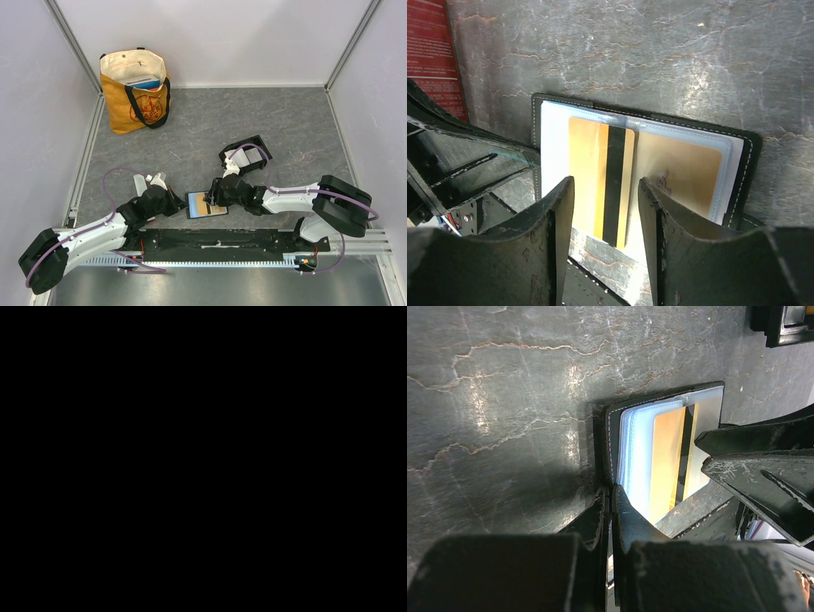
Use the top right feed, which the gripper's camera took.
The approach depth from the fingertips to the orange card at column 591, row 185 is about 14 millimetres.
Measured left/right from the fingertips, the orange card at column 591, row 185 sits 10 millimetres left.
